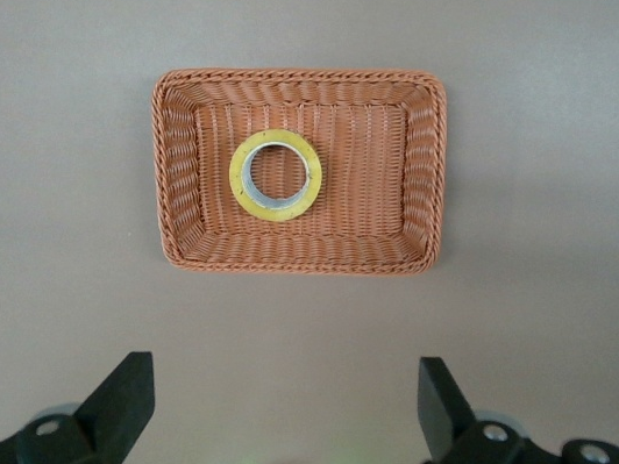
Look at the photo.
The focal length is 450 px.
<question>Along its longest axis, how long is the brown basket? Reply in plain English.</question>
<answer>34.5cm.</answer>
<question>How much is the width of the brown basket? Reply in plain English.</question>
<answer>I'd put it at 24.2cm.</answer>
